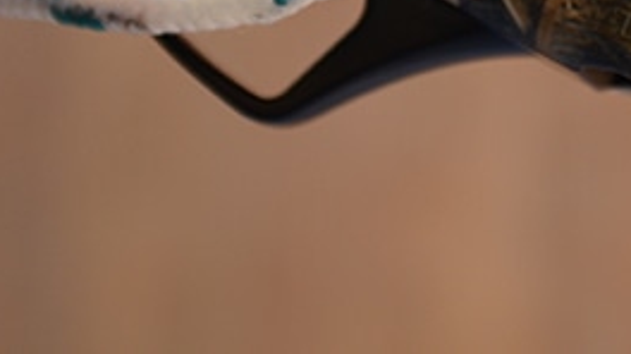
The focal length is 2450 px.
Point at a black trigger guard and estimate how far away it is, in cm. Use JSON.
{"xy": [357, 58], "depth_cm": 41.8}
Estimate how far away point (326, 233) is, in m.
0.547
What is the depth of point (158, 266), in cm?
54.6
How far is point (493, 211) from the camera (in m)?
0.551
